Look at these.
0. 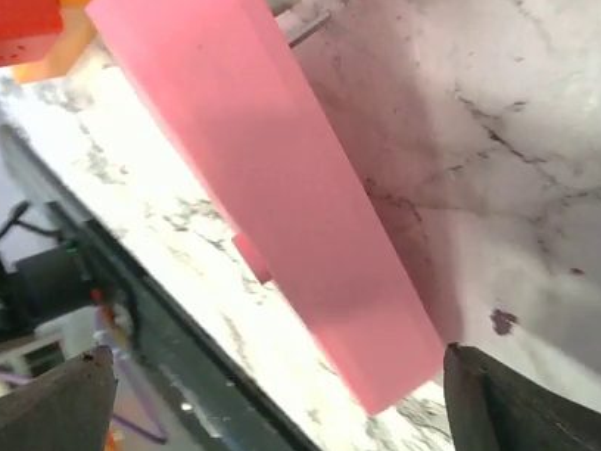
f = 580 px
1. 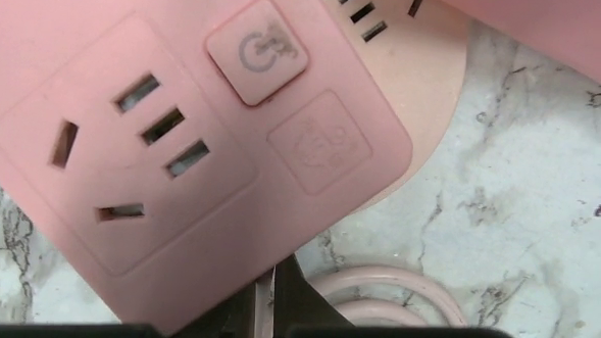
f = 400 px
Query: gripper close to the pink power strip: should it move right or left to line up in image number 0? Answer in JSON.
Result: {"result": "left"}
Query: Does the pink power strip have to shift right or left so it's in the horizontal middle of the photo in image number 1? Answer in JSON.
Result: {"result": "right"}
